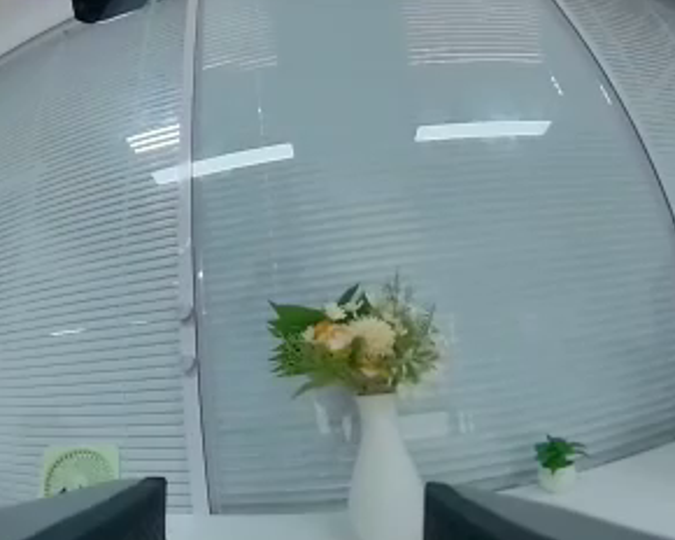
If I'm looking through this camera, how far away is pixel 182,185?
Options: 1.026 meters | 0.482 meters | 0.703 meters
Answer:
0.703 meters
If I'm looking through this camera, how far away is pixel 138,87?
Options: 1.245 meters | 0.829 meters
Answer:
0.829 meters
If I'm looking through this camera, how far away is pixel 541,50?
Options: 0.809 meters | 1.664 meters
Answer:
0.809 meters
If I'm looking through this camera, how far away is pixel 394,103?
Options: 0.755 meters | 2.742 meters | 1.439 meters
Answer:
0.755 meters
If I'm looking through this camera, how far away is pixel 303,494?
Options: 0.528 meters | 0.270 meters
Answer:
0.528 meters
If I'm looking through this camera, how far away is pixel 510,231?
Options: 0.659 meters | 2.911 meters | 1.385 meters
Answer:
0.659 meters
